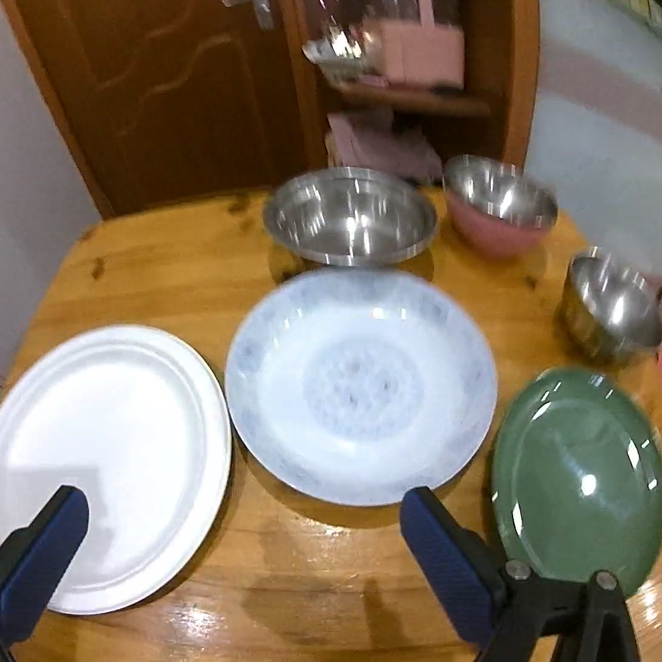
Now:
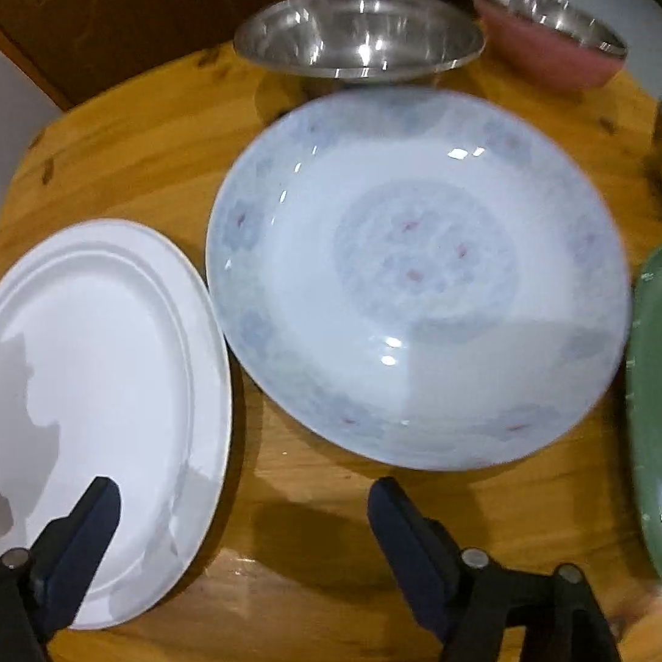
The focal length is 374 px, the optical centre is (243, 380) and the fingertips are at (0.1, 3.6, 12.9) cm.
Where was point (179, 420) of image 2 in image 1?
[189, 474]
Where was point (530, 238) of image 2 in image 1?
[435, 376]
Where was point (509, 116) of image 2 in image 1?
[438, 292]
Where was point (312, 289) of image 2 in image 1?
[288, 401]
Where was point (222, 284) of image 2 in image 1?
[233, 392]
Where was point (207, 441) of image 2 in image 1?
[210, 486]
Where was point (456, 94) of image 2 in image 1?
[405, 275]
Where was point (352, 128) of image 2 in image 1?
[330, 296]
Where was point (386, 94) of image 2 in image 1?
[356, 273]
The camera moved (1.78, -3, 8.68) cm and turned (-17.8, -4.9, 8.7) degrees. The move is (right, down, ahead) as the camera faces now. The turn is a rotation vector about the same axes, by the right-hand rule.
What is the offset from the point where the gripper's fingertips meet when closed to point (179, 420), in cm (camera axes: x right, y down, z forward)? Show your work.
Same point in image 1: (189, 474)
Lens distortion: small
With the camera's turn undone = (189, 474) rotated by (17.8, 4.9, -8.7) degrees = (228, 360)
Parallax in y = 360 - 420 = -60 px
Pixels from centre = 360 - 380 = -20 px
Depth = (focal length · move down - pixels from centre · move ahead) / parallax = (374 · (-3) - (-20) · 8.68) / (-60) = (-1122 - (-173.6)) / (-60) = -948.4 / (-60) = 15.8 cm
Right of the camera = (x - centre x) · depth / focal length = (179 - 243) · 15.8 / 374 = -2.7 cm
Down from the camera = (y - centre y) · depth / focal length = (420 - 380) · 15.8 / 374 = 1.7 cm
Offset = (right, down, depth) - fingertips = (-2.7, 1.7, 15.8) - (0.1, 3.6, 12.9) = (-2.8, -1.9, 2.9) cm
Between the fingers? no
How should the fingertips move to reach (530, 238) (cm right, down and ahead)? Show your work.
Same point in image 1: (435, 376)
Lens distortion: too large to triangulate
Depth by eye ≈ 12.2 cm
Right of the camera ≈ 12.9 cm
Down from the camera ≈ -6.4 cm
Offset = (right, down, depth) - fingertips = (12.9, -6.4, 12.2) - (0.1, 3.6, 12.9) = (12.8, -10.0, -0.7) cm
Between the fingers? no
